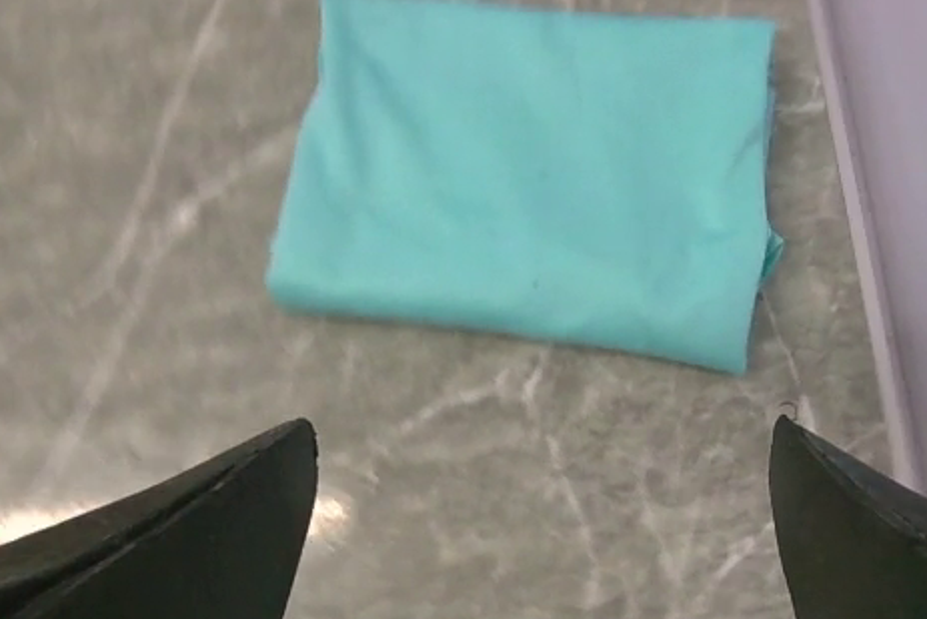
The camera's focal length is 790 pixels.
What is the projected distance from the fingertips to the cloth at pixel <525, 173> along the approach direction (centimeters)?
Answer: 24.5 cm
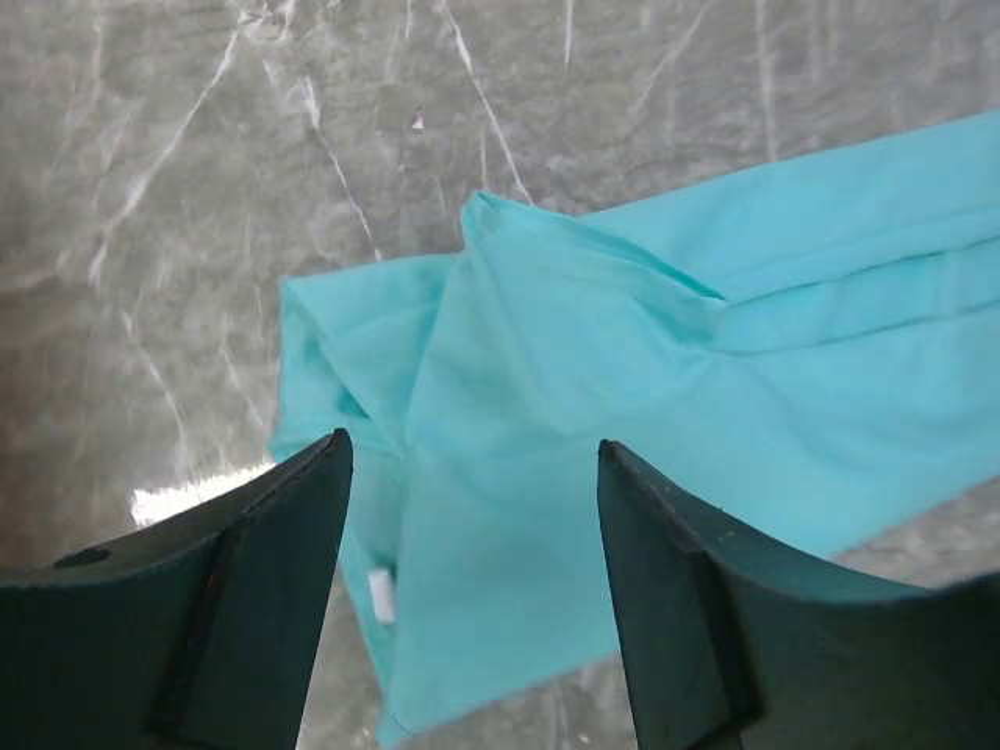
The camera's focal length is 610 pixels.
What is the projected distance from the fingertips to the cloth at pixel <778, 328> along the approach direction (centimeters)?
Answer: 19.3 cm
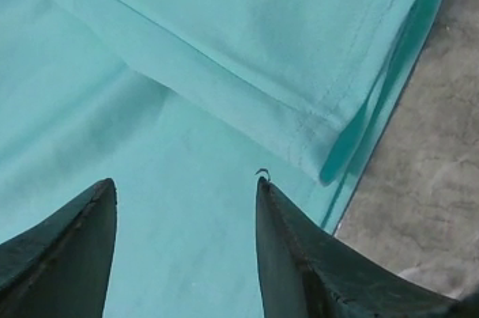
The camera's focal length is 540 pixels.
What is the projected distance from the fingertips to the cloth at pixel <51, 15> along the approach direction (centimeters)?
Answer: 18.1 cm
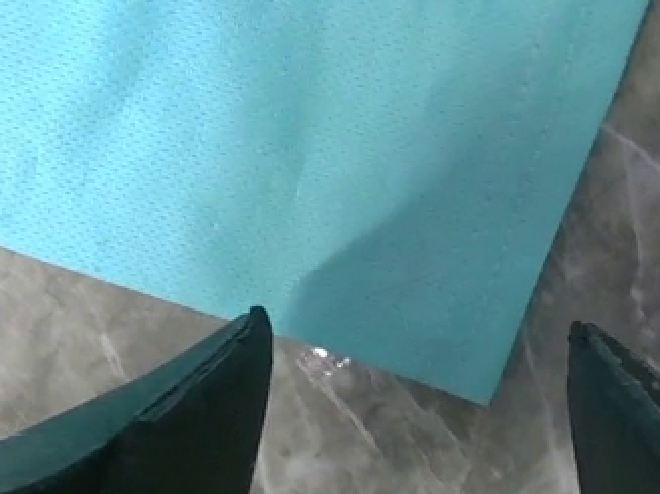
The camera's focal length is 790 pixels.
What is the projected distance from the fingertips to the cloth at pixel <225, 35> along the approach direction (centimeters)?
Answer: 4.6 cm
